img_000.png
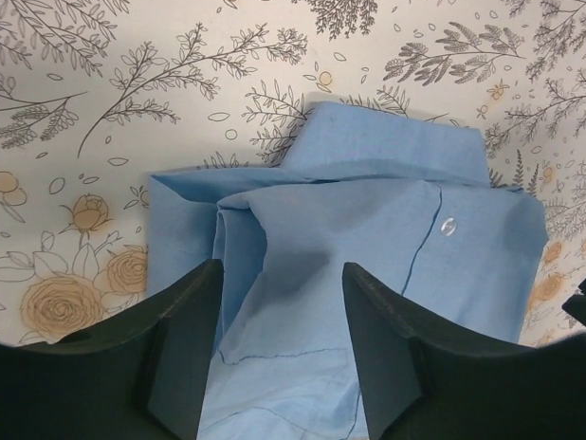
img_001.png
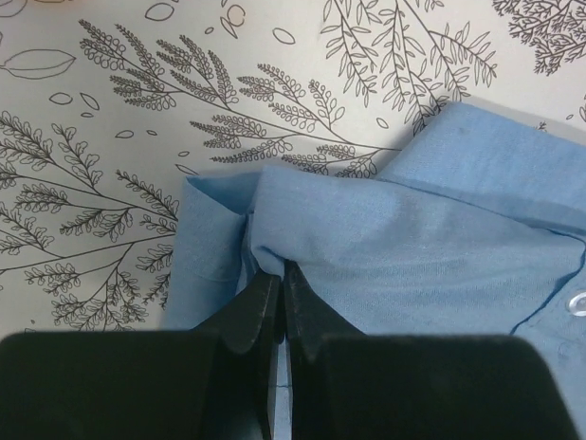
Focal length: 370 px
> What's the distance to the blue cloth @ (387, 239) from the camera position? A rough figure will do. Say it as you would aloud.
fifteen centimetres
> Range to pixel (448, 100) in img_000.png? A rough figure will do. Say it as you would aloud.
twenty-five centimetres
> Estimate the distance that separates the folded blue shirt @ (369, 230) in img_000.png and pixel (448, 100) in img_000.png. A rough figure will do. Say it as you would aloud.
eleven centimetres
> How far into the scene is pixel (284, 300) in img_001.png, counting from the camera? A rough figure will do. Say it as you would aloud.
ten centimetres
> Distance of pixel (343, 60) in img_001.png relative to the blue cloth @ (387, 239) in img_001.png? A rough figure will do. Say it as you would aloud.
seven centimetres
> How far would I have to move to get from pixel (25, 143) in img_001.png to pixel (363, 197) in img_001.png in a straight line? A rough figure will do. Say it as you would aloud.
twelve centimetres
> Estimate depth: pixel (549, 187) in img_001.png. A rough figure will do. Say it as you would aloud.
sixteen centimetres
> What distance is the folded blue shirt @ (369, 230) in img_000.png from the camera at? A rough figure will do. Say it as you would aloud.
twenty centimetres
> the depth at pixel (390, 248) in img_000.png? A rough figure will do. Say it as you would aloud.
twenty-one centimetres
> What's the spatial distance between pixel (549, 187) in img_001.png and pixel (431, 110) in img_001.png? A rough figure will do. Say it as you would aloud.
six centimetres
